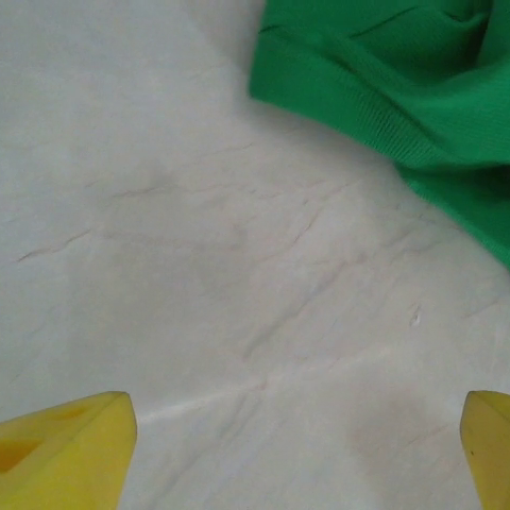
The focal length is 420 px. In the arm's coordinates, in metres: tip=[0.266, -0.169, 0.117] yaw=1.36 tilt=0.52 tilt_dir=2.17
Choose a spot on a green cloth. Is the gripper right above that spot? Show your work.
Green cloth: at (499, 103)
Where the gripper would land: (214, 318)
Offset right in the image ~ 0.086 m
Offset up in the image ~ 0.082 m
Image right, in the arm's axes = (cos(yaw), sin(yaw)) = (cos(1.36), sin(1.36)) = (0.209, 0.978)
Image up, in the arm's axes = (-sin(yaw), cos(yaw)) = (-0.978, 0.209)
Move = offset right * image right + offset up * image up = 0.086 * (0.209, 0.978) + 0.082 * (-0.978, 0.209) = (-0.062, 0.101) m
New position = tip + move = (0.266, -0.169) + (-0.062, 0.101) = (0.204, -0.068) m
Distance to move = sqrt((-0.062)**2 + 0.101**2) = 0.119 m
Lined up (within 0.02 m)? 0.119 >= 0.02, so no
